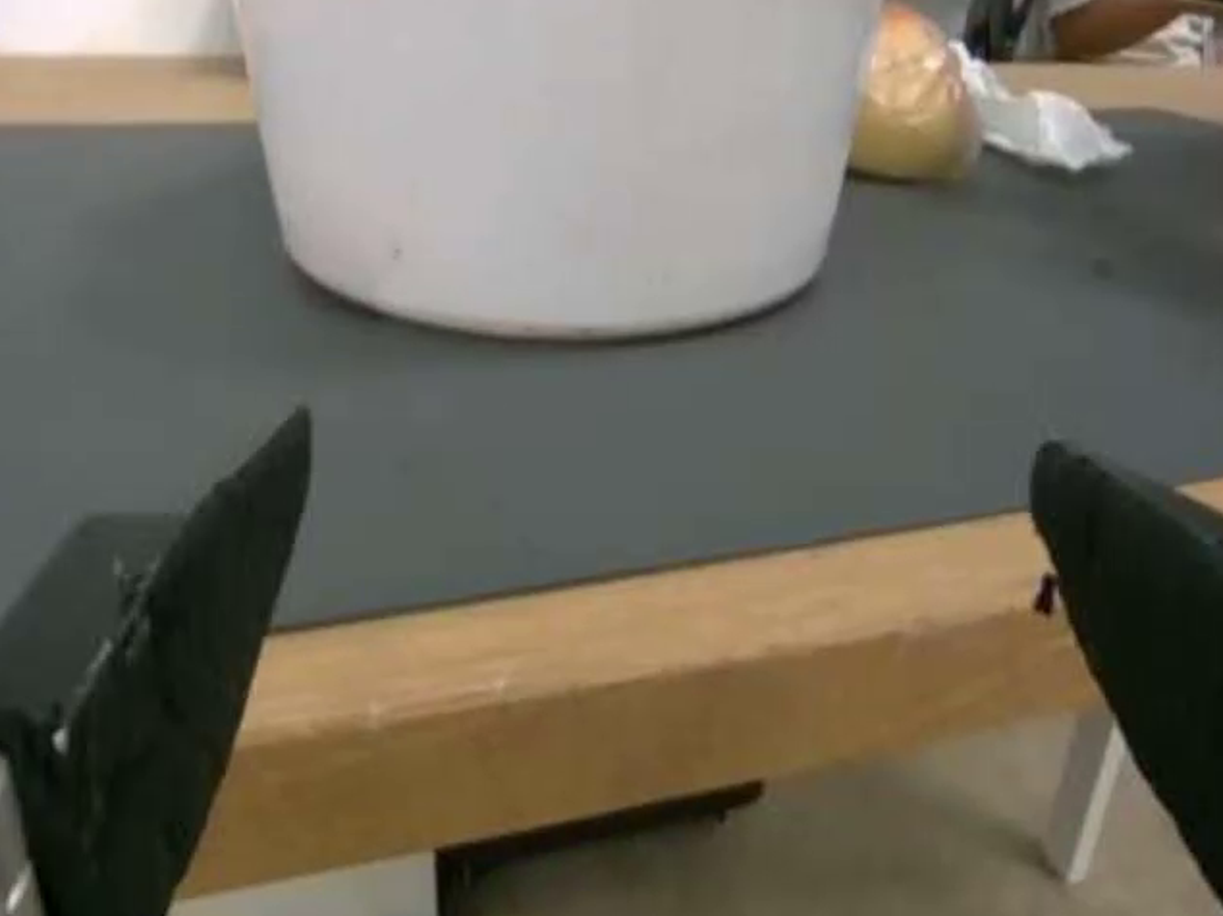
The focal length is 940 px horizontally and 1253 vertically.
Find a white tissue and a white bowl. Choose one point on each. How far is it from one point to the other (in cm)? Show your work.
White tissue: at (1042, 126), depth ≈ 51.8 cm
White bowl: at (554, 83), depth ≈ 23.9 cm
Gap across the image ≈ 26.4 cm
Depth gap = 51.8 − 23.9 = 27.9 cm
Straight-line distance = √(gap across the image² + depth gap²) = √(26.4² + 27.9²) = 38.4 cm
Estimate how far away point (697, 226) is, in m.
0.269
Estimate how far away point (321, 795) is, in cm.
16.0
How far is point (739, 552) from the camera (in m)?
0.201
